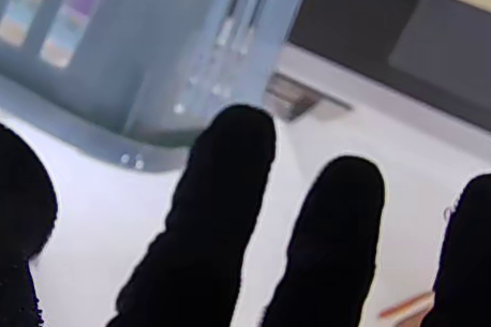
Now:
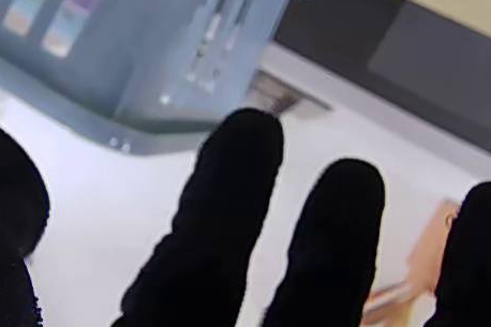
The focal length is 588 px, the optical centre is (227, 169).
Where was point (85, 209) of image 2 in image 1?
[99, 224]
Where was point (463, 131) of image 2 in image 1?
out of view
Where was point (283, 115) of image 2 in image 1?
[302, 117]
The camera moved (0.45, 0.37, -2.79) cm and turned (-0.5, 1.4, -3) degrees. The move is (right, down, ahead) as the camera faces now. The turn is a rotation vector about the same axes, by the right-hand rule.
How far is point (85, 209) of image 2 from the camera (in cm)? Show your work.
Match in image 1: (99, 224)
Lens distortion: small
Corrected for the turn = (99, 224) rotated by (0.5, -1.4, 3) degrees = (81, 212)
Disparity in x = 81 − 85 = -4 px, too small to triangulate
Depth by eye ≈ 75.7 cm
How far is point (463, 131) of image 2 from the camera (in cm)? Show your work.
Match in image 1: out of view, so can't triangulate
Depth by eye ≈ 57.2 cm
